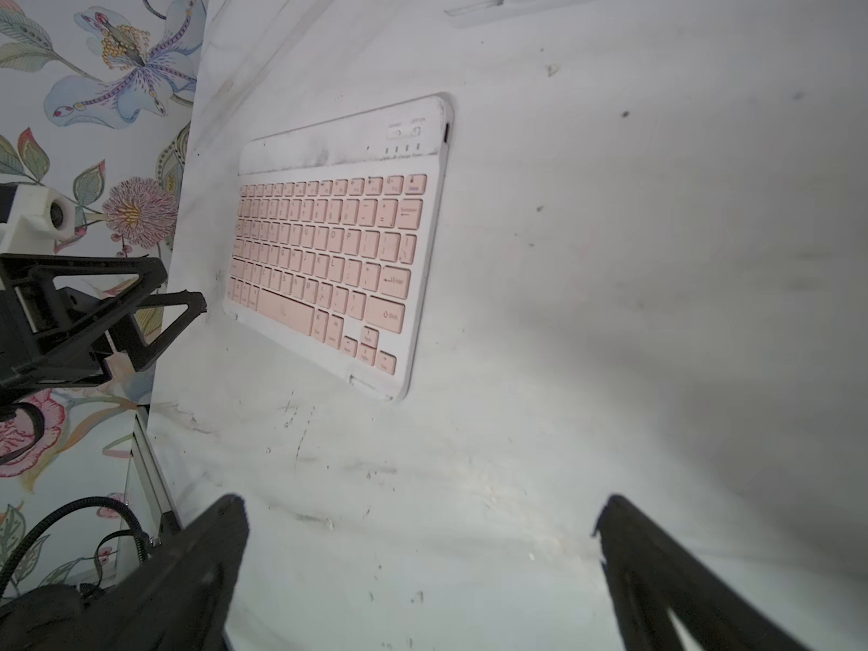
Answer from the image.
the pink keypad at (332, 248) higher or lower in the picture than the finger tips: higher
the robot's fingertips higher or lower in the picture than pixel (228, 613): higher
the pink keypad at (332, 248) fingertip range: 18.0 centimeters
